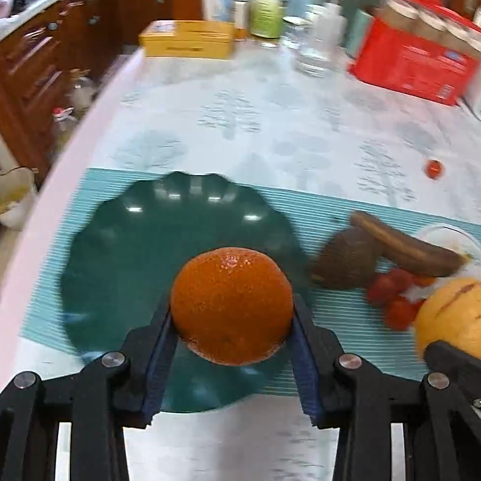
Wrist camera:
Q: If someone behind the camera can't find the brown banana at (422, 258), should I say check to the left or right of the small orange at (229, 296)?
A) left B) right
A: B
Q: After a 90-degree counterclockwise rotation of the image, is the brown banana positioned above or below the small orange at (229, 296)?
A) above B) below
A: A
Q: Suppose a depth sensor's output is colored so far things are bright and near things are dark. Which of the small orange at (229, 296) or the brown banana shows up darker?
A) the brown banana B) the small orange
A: B
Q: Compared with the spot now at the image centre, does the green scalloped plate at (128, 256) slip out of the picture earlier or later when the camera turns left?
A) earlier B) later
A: B
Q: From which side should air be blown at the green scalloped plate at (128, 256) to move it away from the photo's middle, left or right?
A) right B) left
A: A
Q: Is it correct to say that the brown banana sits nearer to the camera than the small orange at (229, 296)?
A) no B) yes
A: A
